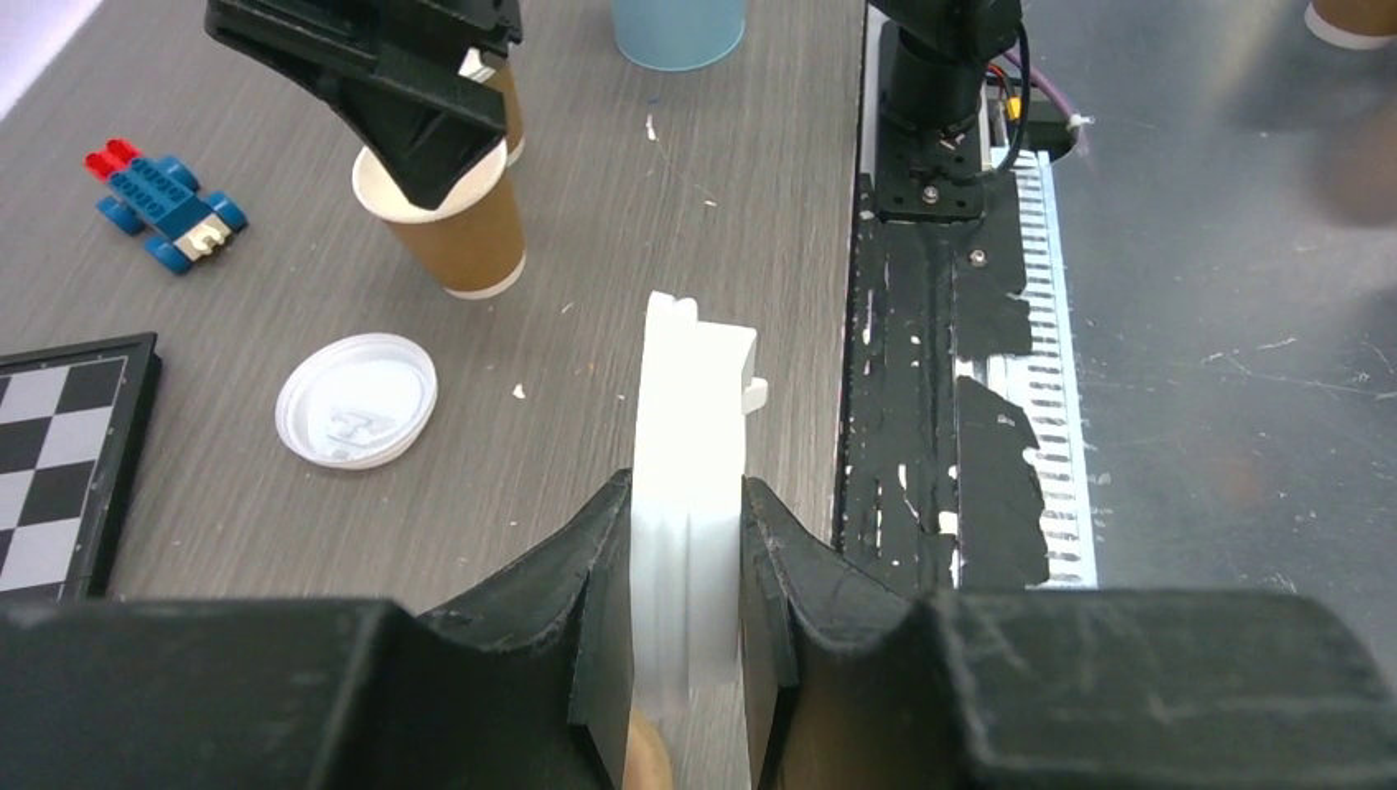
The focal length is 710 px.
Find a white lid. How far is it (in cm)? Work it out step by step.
Position in the image: (356, 402)
Opposite edges: (277, 401), (434, 401)
Size in pixels = 434 - 277 = 157 px
Physical size ~ 8.9 cm
Depth = focal length * physical size / size in pixels = 710 * 8.9 / 157 = 40.2 cm
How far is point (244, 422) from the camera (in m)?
0.435
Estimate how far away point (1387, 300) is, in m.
0.416
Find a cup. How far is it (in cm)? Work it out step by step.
Position in the image: (676, 33)
Opposite edges: (615, 36), (742, 36)
Size in pixels = 742 - 615 = 127 px
Physical size ~ 10.0 cm
Depth = focal length * physical size / size in pixels = 710 * 10.0 / 127 = 55.9 cm
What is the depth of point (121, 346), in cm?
44.2
